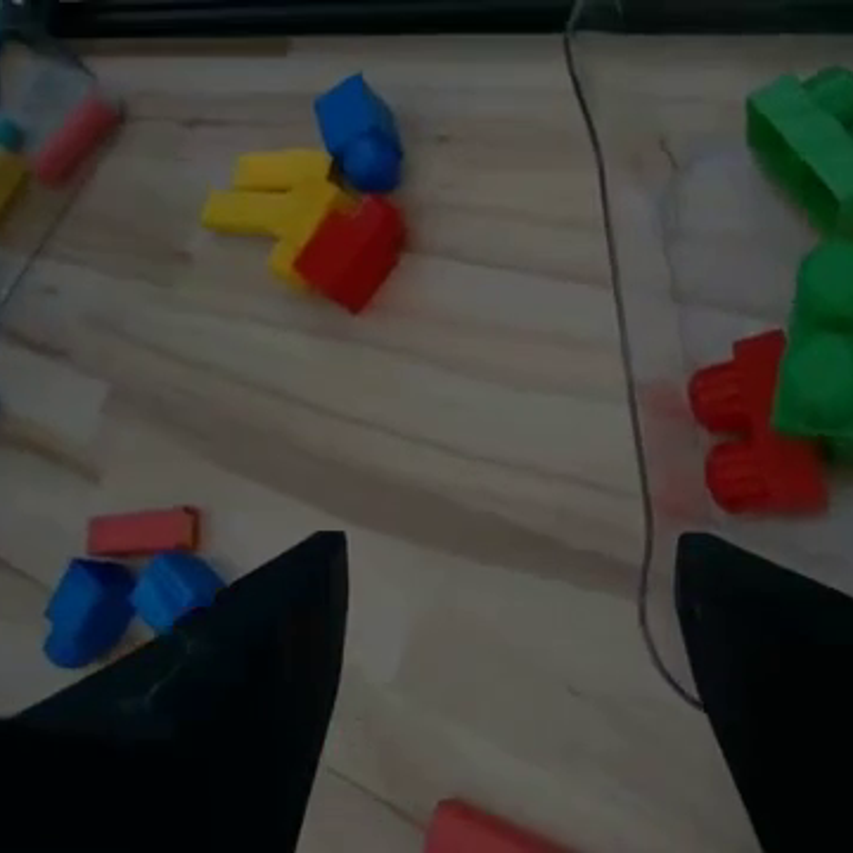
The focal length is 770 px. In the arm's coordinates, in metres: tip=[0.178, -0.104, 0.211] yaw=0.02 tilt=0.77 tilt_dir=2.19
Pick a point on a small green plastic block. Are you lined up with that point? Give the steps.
Small green plastic block: pixel (842, 162)
Going straight down, the gripper lands at: (751, 604)
Gap right in the image ≈ 0.052 m
Gap up in the image ≈ 0.161 m
Image right, in the arm's axes = (cos(yaw), sin(yaw)) = (cos(0.02), sin(0.02)) = (1.000, 0.020)
Image up, in the arm's axes = (-sin(yaw), cos(yaw)) = (-0.020, 1.000)
Move = gap right · image right + gap up · image up = 0.052 · (1.000, 0.020) + 0.161 · (-0.020, 1.000) = (0.049, 0.162) m
New position = tip + move = (0.178, -0.104) + (0.049, 0.162) = (0.227, 0.058) m
Length of the move = √(0.049² + 0.162²) = 0.169 m
Lined up (within 0.02 m)? 0.169 ≥ 0.02, so no
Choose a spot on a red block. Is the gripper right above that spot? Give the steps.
Red block: pixel (347, 261)
Going straight down, the gripper lands at: (751, 604)
Gap right in the image ≈ -0.174 m
Gap up in the image ≈ 0.173 m
Image right, in the arm's axes = (cos(yaw), sin(yaw)) = (cos(0.02), sin(0.02)) = (1.000, 0.020)
Image up, in the arm's axes = (-sin(yaw), cos(yaw)) = (-0.020, 1.000)
Move = gap right · image right + gap up · image up = -0.174 · (1.000, 0.020) + 0.173 · (-0.020, 1.000) = (-0.177, 0.170) m
New position = tip + move = (0.178, -0.104) + (-0.177, 0.170) = (0.001, 0.066) m
Length of the move = √((-0.177)² + 0.170²) = 0.245 m
Lined up (within 0.02 m)? 0.245 ≥ 0.02, so no
